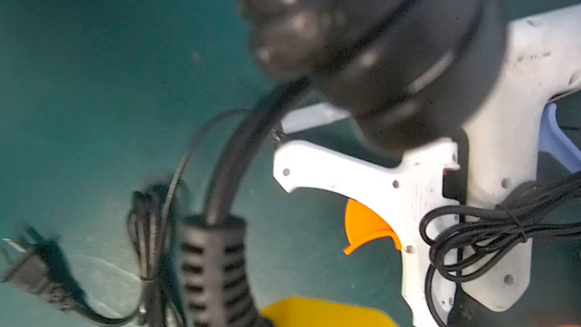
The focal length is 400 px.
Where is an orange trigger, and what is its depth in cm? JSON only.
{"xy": [365, 225], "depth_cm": 23.8}
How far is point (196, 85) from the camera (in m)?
0.255
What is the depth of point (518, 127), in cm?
21.7
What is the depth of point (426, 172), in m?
0.227
